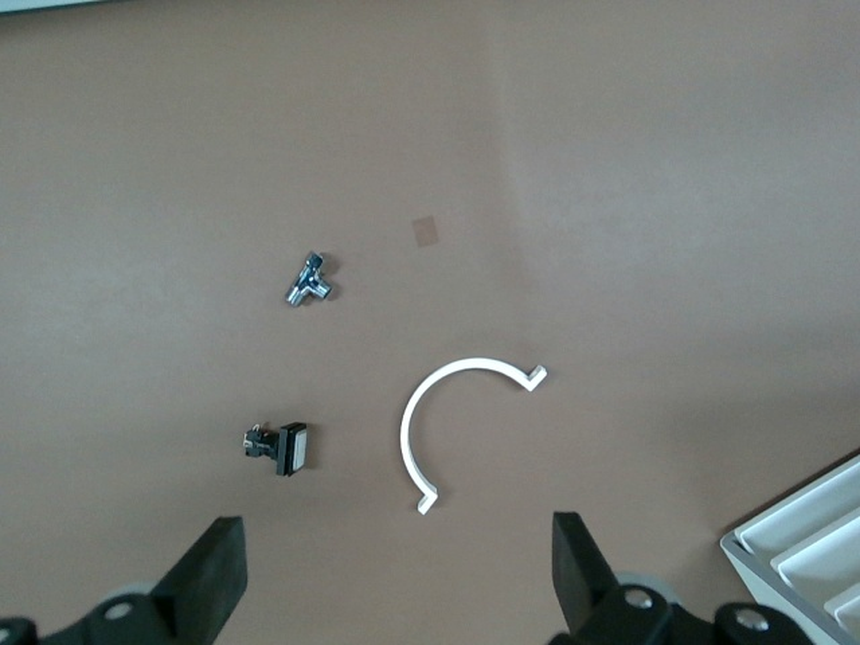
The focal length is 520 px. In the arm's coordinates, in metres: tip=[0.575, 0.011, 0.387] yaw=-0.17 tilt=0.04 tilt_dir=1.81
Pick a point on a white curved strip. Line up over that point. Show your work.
White curved strip: pixel (530, 382)
Spot straight below the gripper: (430, 366)
Error right in the picture ≈ 0.102 m
Error up in the picture ≈ -0.015 m
Picture right, in the arm's axes = (cos(yaw), sin(yaw)) = (cos(-0.17), sin(-0.17)) = (0.986, -0.169)
Picture up, in the arm's axes = (-sin(yaw), cos(yaw)) = (0.169, 0.986)
Move = error right × picture right + error up × picture up = 0.102 × (0.986, -0.169) + (-0.015) × (0.169, 0.986) = (0.098, -0.032) m
Goal = tip + move = (0.575, 0.011) + (0.098, -0.032) = (0.673, -0.021) m
Distance to move = √(0.098² + (-0.032)²) = 0.103 m
Lined up already (within 0.02 m)? 0.103 ≥ 0.02, so no
